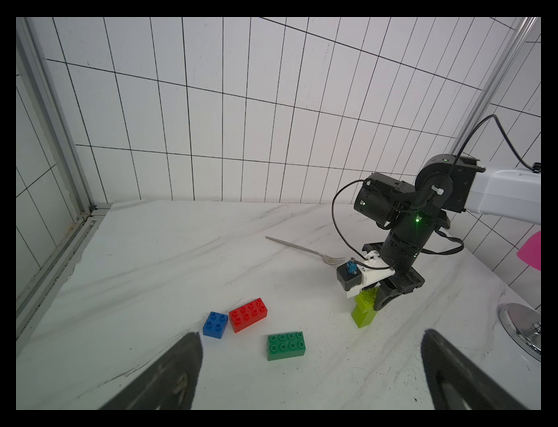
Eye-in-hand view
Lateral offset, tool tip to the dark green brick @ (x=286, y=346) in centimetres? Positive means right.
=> -3.3
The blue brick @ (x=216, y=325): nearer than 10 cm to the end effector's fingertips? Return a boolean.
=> false
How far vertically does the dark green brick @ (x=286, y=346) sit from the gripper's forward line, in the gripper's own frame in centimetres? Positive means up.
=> -26.2
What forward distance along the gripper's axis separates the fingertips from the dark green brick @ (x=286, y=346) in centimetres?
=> 17.3
